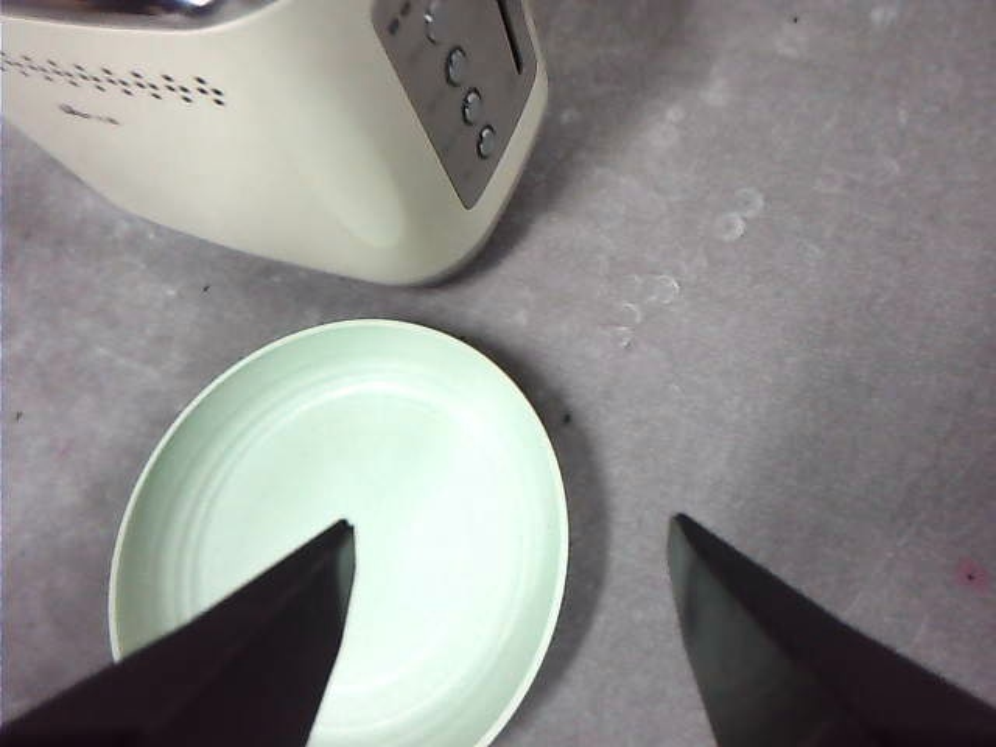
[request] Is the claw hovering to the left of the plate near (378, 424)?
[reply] nope
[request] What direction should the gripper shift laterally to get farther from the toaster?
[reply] right
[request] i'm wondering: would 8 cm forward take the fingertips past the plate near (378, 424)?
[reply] nope
